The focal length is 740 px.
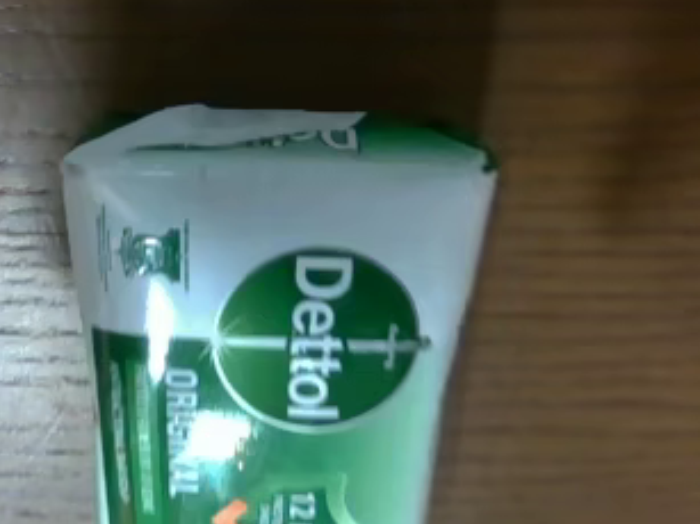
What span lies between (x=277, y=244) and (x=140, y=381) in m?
0.028

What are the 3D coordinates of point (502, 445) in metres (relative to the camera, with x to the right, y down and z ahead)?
(0.029, 0.036, 0.147)

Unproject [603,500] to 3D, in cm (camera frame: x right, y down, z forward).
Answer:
(5.1, 4.9, 15.6)

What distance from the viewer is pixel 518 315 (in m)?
0.136

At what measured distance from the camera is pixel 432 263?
0.320 feet

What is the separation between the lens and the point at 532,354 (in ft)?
0.458

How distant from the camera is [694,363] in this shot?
14.5cm

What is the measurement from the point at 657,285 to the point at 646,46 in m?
0.041

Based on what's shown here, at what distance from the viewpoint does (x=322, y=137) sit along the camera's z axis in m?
0.096

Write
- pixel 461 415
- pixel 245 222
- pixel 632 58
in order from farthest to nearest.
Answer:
1. pixel 461 415
2. pixel 632 58
3. pixel 245 222

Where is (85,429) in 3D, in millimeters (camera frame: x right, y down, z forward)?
(-51, 32, 135)

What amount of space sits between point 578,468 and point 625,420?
0.013 metres

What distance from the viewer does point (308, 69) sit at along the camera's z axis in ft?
0.375

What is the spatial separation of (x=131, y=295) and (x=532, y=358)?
0.254ft

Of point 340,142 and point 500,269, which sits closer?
point 340,142

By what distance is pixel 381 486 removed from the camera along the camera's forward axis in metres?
0.111

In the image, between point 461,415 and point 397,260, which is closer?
point 397,260

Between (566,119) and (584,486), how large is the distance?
0.075m

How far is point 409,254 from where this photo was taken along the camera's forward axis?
9.6 centimetres

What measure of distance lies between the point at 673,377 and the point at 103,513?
0.347 ft

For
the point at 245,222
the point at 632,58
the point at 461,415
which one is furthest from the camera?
the point at 461,415

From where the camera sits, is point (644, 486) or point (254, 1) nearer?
point (254, 1)

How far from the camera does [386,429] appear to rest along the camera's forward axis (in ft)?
0.349
